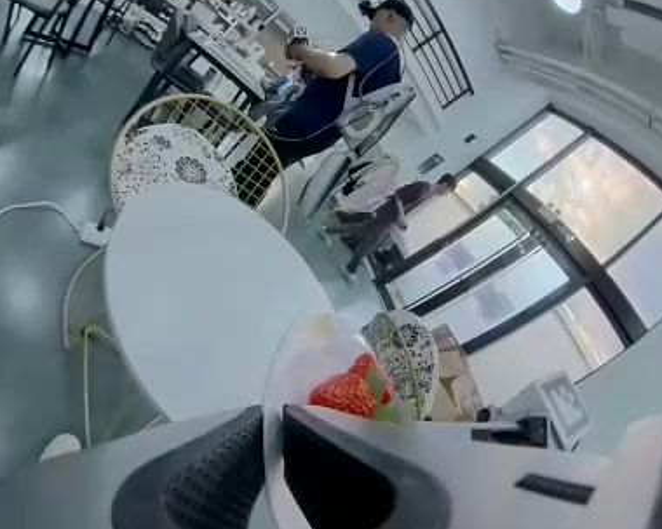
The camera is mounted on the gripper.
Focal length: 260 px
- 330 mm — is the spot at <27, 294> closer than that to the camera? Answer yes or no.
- No.
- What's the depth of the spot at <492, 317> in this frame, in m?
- 3.337 m.
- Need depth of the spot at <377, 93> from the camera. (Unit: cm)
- 109.9 cm.
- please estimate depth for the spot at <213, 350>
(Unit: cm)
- 26.4 cm.
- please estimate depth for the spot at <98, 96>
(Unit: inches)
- 47.4 in.
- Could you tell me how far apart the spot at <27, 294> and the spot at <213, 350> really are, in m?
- 0.798 m.
